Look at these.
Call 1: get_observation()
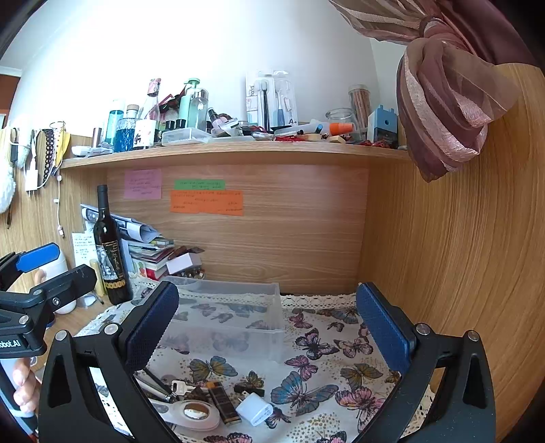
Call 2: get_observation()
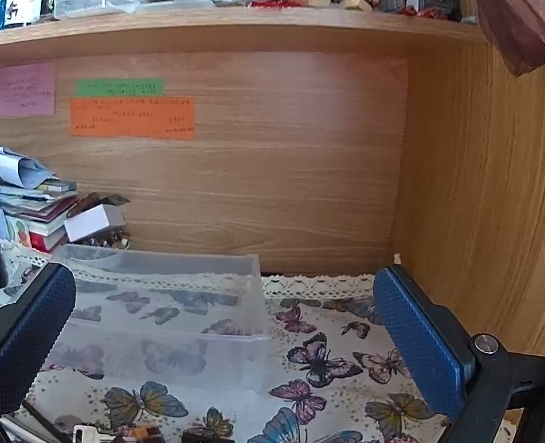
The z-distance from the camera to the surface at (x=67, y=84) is 458 mm.
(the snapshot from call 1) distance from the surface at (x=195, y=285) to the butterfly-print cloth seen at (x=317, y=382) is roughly 338 mm
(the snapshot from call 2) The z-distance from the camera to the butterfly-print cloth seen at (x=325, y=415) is 299 mm.
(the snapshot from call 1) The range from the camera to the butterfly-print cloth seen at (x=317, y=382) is 251 mm.
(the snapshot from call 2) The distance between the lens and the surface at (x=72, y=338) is 288 mm.
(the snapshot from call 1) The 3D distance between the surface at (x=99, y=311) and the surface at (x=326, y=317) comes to 549 mm.
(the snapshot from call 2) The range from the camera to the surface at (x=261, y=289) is 372 mm.
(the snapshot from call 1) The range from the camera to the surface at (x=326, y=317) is 431 mm.
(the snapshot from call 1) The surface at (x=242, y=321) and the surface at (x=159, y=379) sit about 221 mm from each other.
